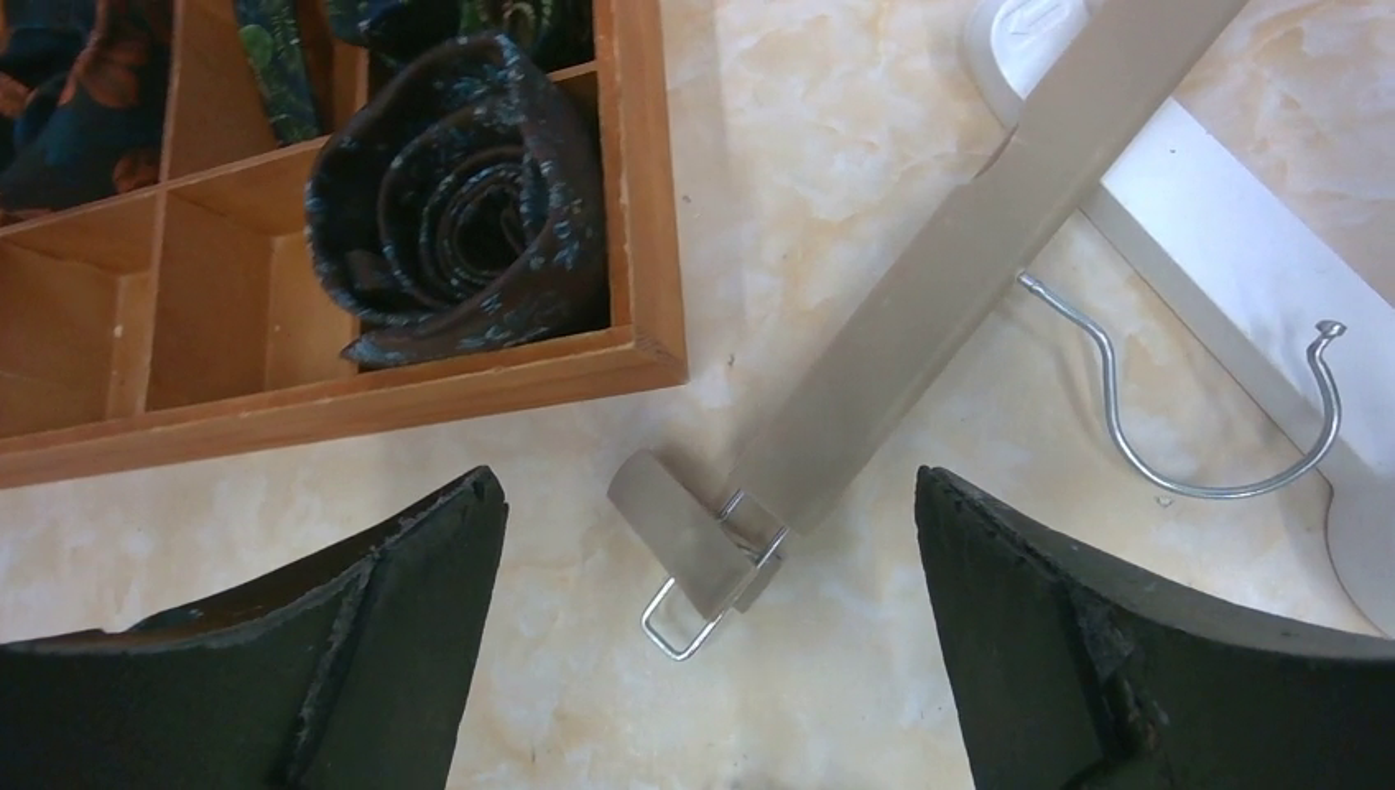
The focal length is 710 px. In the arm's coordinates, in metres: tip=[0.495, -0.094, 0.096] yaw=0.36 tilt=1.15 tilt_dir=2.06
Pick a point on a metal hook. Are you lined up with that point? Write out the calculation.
Metal hook: at (1330, 328)
Going straight down, the gripper lands at: (766, 513)
Error right in the picture ≈ 0.133 m
Error up in the picture ≈ 0.035 m
Picture right, in the arm's axes = (cos(yaw), sin(yaw)) = (cos(0.36), sin(0.36)) = (0.936, 0.352)
Picture up, in the arm's axes = (-sin(yaw), cos(yaw)) = (-0.352, 0.936)
Move = error right × picture right + error up × picture up = 0.133 × (0.936, 0.352) + 0.035 × (-0.352, 0.936) = (0.112, 0.080) m
Target = tip + move = (0.495, -0.094) + (0.112, 0.080) = (0.607, -0.014) m
Distance to move = √(0.112² + 0.080²) = 0.138 m
Lined up (within 0.02 m)? 0.138 ≥ 0.02, so no
